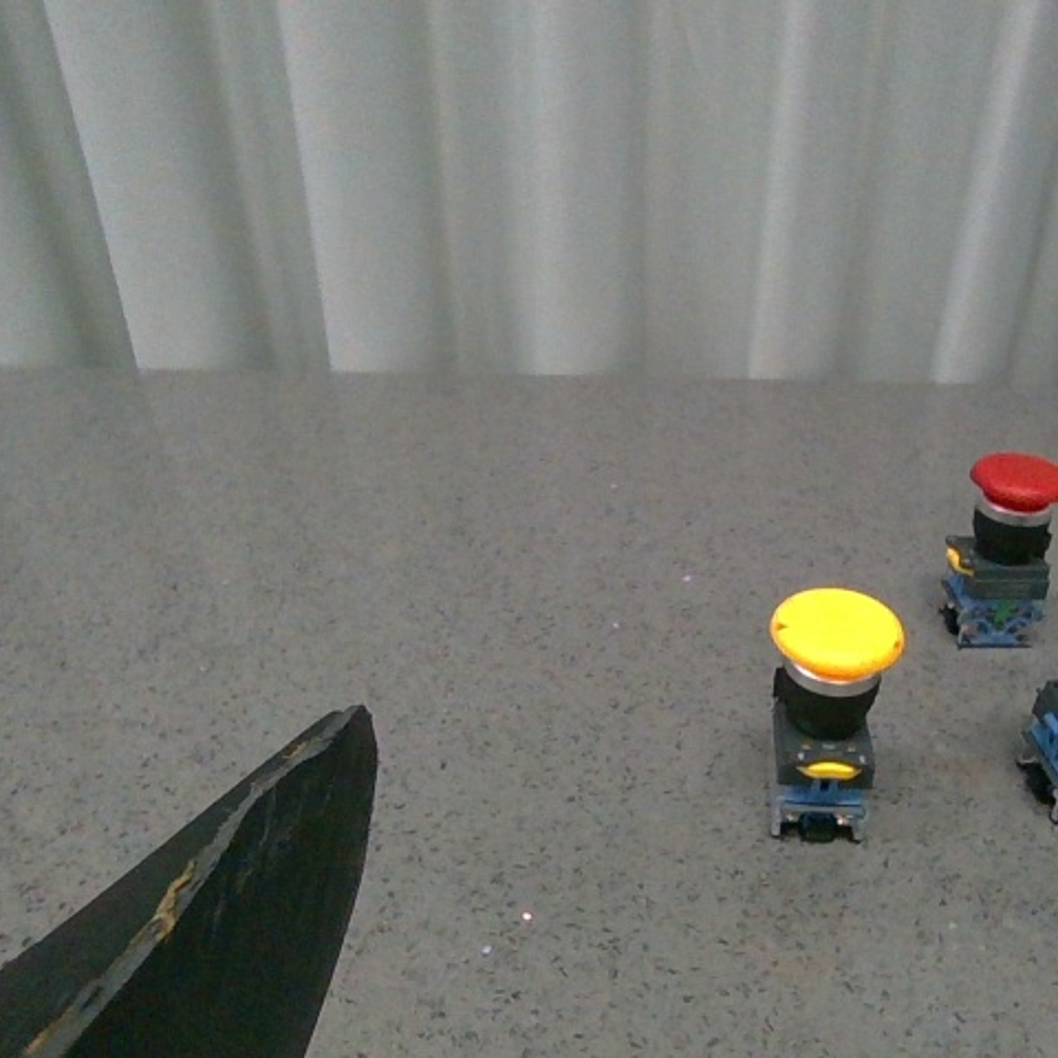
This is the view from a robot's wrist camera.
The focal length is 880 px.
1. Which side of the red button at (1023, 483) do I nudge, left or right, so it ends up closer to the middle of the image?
right
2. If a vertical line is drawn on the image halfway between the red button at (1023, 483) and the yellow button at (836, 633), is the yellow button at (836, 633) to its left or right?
left
